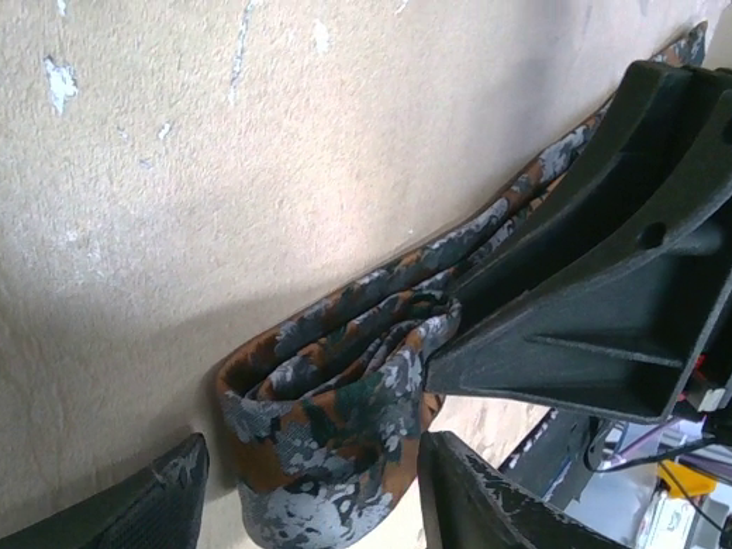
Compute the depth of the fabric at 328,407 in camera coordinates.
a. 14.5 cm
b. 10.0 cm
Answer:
a
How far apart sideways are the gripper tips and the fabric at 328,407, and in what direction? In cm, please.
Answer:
right by 0.1 cm
